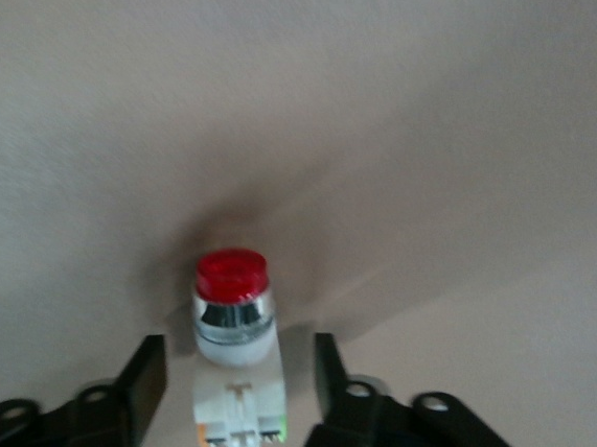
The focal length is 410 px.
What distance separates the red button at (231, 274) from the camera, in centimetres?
12.9 cm.

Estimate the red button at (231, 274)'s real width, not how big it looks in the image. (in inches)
0.9 in.

